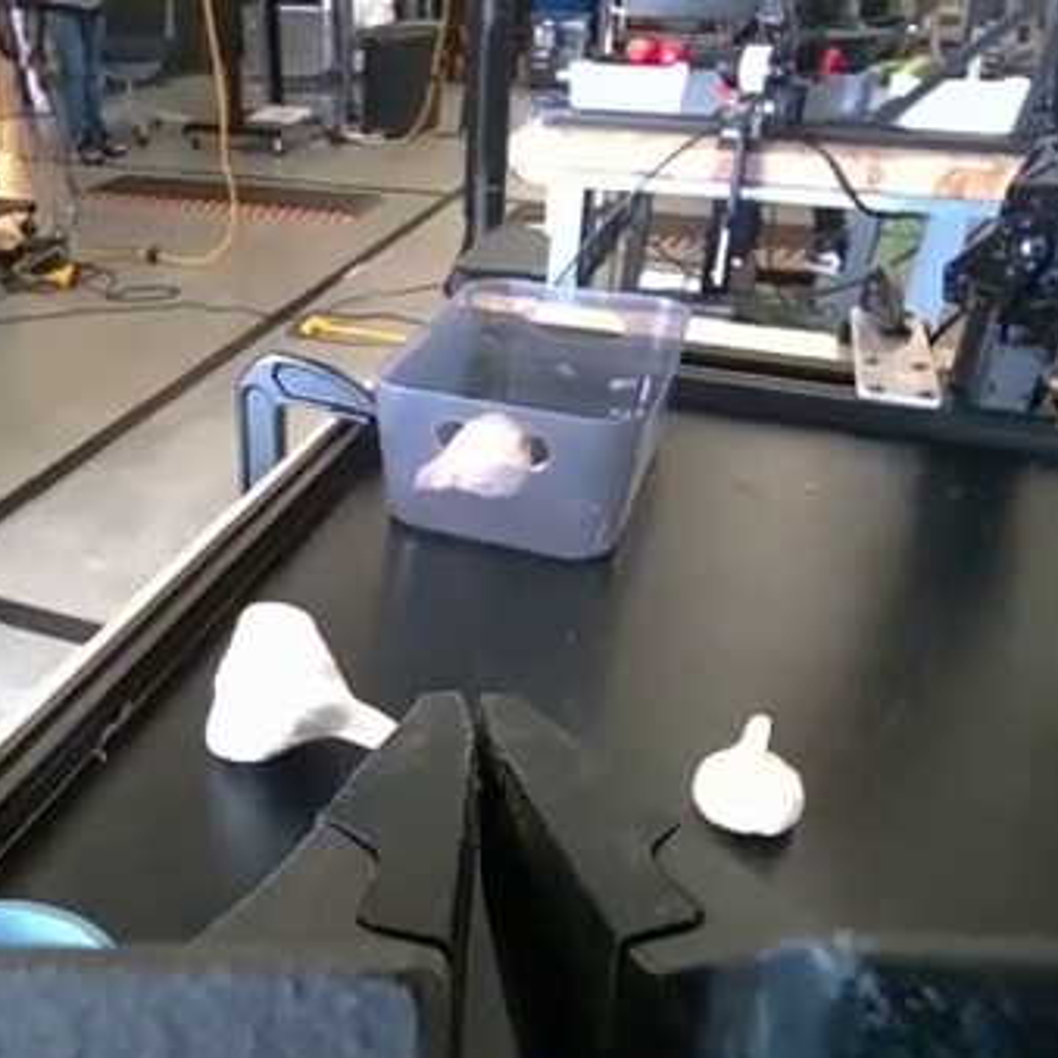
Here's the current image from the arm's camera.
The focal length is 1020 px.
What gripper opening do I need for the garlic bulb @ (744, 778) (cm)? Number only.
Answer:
3
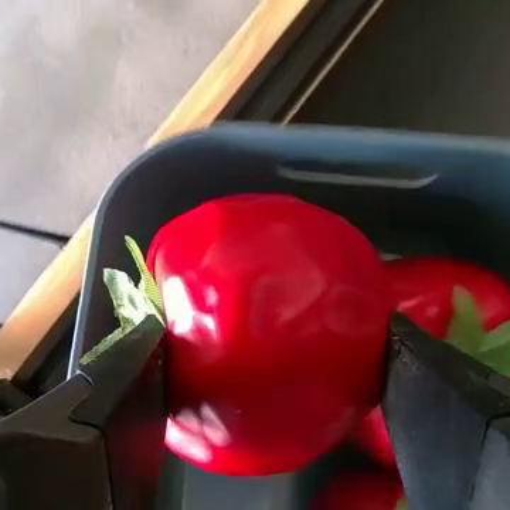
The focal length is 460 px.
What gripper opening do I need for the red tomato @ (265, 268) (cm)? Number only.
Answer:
5
